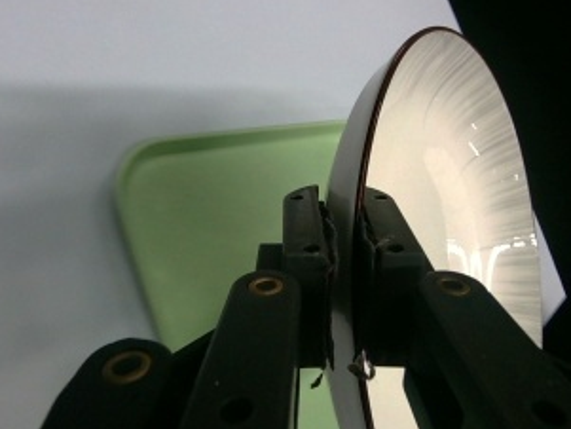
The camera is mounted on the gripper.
Can you tell how far the spot at (450,295) is from the camera (m)?
approx. 0.070 m
Of the spot at (40,179) and the spot at (171,179), which lies nearer to the camera?
the spot at (40,179)
What is the distance between the camera and the spot at (359,416) (m)?
approx. 0.080 m
Estimate the true distance between the spot at (516,164) and the spot at (40,179). Answer in m.
approx. 0.238 m
Tell me how far into the scene the spot at (516,164) sits, measured from the camera. Answer in m.
approx. 0.207 m
Report the point-to-point distance between the spot at (359,416) and the spot at (82,209). Answer in m.
approx. 0.180 m
